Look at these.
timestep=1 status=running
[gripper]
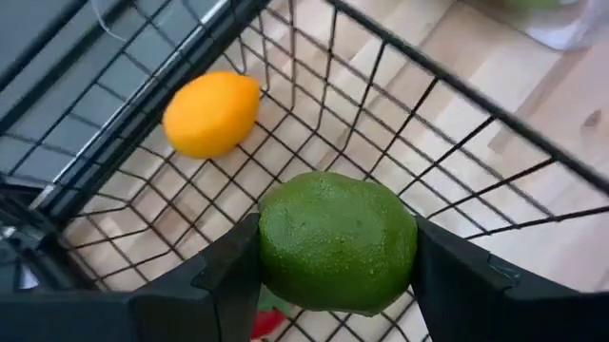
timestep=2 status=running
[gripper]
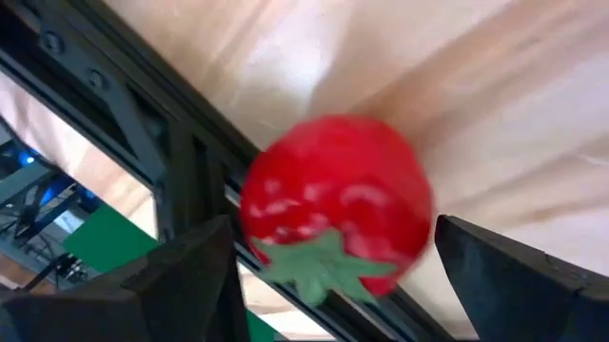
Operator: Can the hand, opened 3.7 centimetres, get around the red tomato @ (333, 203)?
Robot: nope
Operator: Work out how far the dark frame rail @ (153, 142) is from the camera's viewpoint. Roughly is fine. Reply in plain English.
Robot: The distance between the lens and the dark frame rail @ (153, 142) is 13 centimetres.
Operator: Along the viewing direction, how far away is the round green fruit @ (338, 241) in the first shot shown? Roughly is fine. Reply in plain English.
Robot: The distance between the lens and the round green fruit @ (338, 241) in the first shot shown is 8 centimetres.
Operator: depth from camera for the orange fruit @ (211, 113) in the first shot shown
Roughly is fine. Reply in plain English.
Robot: The picture puts the orange fruit @ (211, 113) in the first shot shown at a depth of 22 centimetres.
